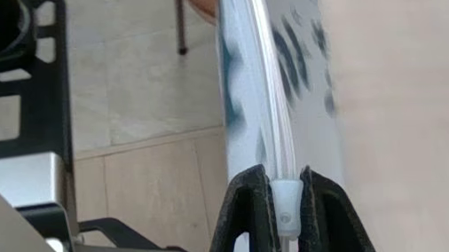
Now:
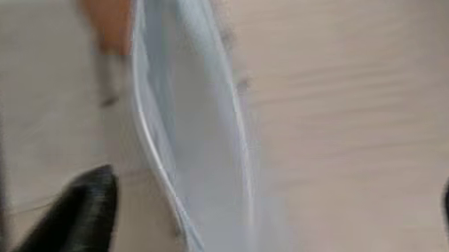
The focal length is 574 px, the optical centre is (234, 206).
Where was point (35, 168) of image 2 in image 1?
[105, 113]
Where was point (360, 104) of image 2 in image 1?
out of view
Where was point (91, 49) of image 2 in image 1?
out of view
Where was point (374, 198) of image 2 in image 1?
out of view
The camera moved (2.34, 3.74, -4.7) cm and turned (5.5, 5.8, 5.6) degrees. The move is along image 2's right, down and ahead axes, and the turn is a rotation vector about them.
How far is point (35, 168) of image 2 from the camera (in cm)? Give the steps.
In image 1: (105, 113)
Lens distortion: small
With the camera's turn undone = (105, 113) rotated by (-5.5, -5.8, -5.6) degrees = (38, 183)
Parallax in y = 183 − 168 = 15 px
Pixels from centre = 183 − 206 = -23 px
Depth = (focal length × move down − pixels from centre × move ahead) / parallax = (574 × 3.74 − (-23) × (-4.7)) / 15 = (2146.76 − 108.1) / 15 = 2038.66 / 15 = 135.9 cm
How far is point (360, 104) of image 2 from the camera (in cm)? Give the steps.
In image 1: out of view, so can't triangulate
Depth by eye ≈ 39.5 cm
